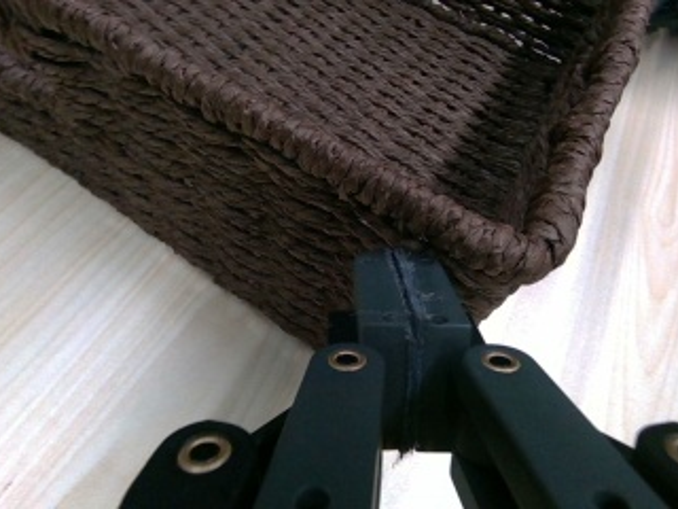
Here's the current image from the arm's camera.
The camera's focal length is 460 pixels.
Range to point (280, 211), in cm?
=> roughly 15.6 cm
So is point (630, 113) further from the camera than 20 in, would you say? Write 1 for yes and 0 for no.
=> 0
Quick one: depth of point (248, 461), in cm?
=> roughly 5.5 cm
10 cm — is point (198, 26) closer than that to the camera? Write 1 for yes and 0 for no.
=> 0
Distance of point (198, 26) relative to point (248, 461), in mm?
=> roughly 302 mm
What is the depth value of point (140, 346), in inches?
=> roughly 7.6 in
